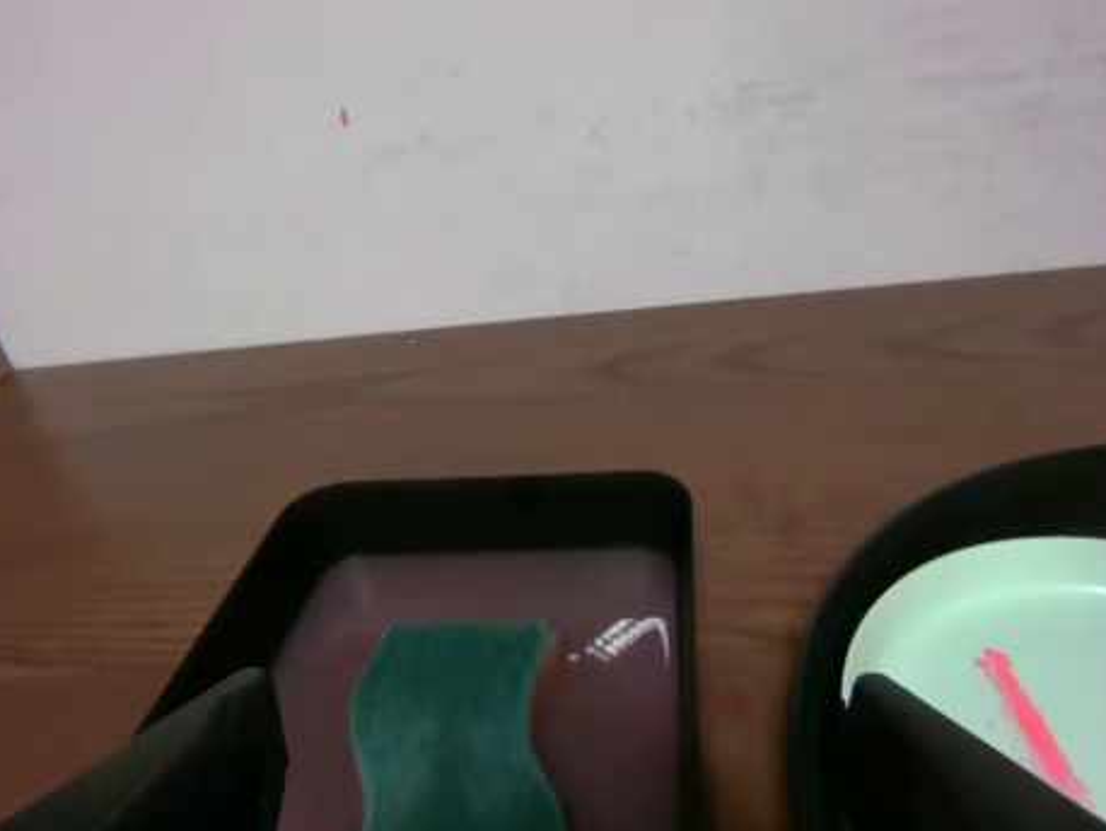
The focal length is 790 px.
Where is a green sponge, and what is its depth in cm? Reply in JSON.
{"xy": [455, 786], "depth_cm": 24.5}
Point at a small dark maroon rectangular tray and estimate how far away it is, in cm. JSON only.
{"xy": [563, 551], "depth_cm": 37.3}
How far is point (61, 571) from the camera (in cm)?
42.2
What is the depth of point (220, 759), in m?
0.081
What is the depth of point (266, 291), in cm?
63.0
